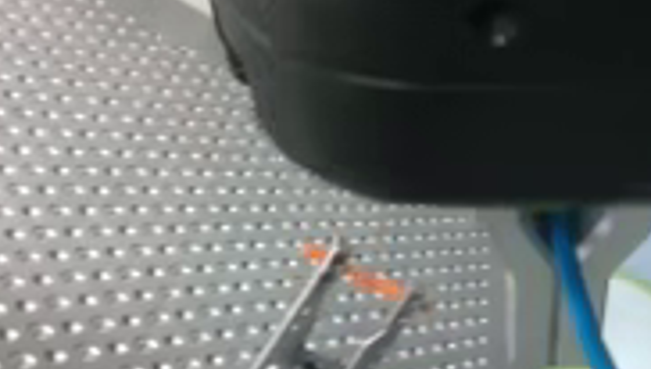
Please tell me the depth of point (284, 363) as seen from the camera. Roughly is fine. 0.33 m.
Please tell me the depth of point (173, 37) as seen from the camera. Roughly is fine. 0.72 m.
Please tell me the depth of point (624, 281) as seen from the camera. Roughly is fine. 0.79 m.
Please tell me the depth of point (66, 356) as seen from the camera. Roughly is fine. 0.46 m.
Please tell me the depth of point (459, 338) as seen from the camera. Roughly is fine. 0.61 m.
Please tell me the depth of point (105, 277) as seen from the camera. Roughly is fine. 0.51 m.
